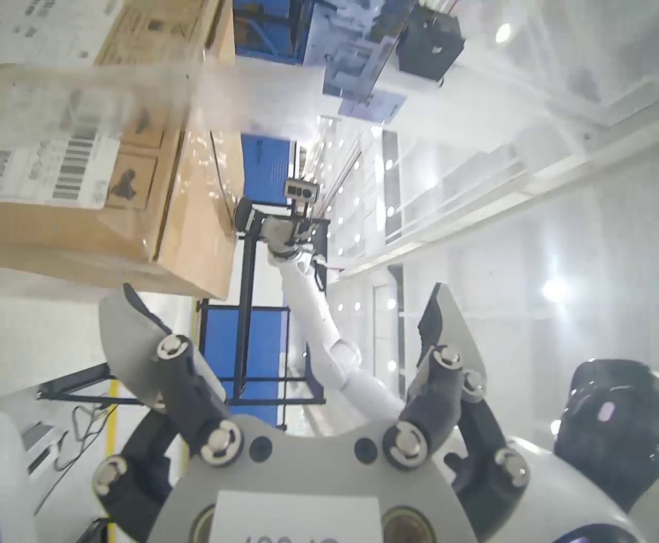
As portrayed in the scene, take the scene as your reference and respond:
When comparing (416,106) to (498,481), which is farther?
(416,106)

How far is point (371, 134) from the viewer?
4470 millimetres

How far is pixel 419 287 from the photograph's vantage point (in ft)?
17.463

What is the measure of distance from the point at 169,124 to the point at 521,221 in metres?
6.484

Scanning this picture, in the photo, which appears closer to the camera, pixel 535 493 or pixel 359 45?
pixel 535 493

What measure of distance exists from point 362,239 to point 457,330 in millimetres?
5761

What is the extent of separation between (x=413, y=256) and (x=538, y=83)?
11.623ft

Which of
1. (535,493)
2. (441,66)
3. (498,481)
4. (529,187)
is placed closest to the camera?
(498,481)

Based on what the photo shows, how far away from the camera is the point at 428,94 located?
3329mm

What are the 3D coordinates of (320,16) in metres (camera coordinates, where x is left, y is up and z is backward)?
(-0.047, 2.194, -1.943)

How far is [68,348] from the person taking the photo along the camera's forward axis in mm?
279

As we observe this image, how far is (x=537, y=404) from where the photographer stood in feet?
13.760

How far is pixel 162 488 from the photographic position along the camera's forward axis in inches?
2.67

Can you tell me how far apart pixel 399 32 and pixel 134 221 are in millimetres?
2997

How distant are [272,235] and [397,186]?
5201 mm

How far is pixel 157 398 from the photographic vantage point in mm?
75

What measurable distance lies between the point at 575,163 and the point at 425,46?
315.4 cm

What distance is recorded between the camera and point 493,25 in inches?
122.19

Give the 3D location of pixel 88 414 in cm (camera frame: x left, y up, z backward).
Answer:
(111.7, -68.4, -112.7)

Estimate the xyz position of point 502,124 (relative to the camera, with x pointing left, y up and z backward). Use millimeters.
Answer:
(-3024, 2437, -3758)

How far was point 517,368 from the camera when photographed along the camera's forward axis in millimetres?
4426

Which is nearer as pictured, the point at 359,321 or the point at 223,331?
the point at 223,331

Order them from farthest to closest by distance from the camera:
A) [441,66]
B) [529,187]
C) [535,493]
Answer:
[529,187] > [441,66] > [535,493]
